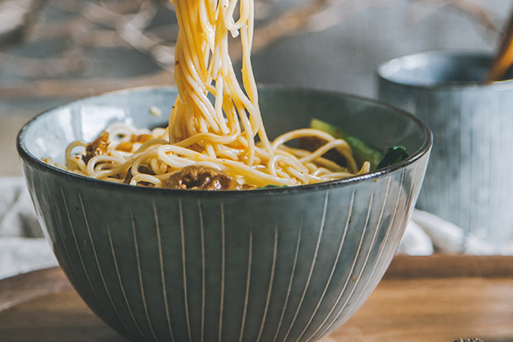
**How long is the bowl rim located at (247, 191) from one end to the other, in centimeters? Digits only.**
14.5

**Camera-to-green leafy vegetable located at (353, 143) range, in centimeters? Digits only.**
48.2

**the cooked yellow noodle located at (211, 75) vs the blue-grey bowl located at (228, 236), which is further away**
cooked yellow noodle

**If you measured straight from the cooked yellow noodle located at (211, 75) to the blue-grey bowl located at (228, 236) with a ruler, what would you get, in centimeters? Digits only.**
11.3

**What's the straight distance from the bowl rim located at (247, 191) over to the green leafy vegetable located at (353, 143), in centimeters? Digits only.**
12.9

